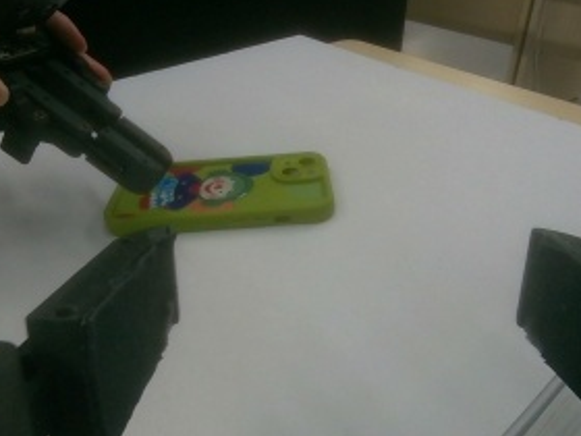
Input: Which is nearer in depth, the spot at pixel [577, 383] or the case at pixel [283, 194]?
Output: The spot at pixel [577, 383].
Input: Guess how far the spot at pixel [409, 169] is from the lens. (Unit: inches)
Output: 14 inches.
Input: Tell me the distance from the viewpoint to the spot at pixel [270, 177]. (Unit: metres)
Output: 0.32 metres.
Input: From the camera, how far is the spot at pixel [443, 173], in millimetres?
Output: 335 millimetres.
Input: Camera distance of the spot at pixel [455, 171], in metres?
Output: 0.34 metres.
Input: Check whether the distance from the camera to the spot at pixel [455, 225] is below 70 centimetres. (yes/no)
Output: Yes.
